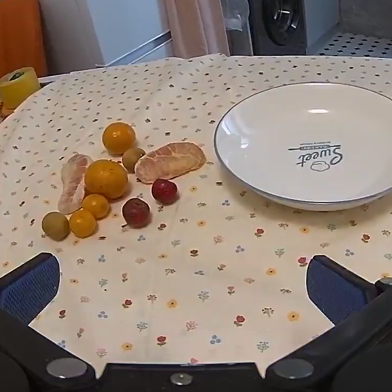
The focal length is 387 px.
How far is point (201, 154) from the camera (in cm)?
40.5
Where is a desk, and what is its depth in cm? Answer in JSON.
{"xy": [222, 304], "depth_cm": 26.3}
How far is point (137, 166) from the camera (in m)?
0.40
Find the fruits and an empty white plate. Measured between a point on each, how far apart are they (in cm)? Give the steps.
Fruits: at (108, 180), depth: about 36.9 cm
Empty white plate: at (319, 147), depth: about 38.2 cm
Gap in the image plane: about 21.5 cm
Depth gap = 38.2 - 36.9 = 1.3 cm
Straight-line distance = sqrt(gap in the image plane^2 + depth gap^2) = sqrt(21.5^2 + 1.3^2) = 21.5 cm
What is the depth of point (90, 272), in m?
0.31
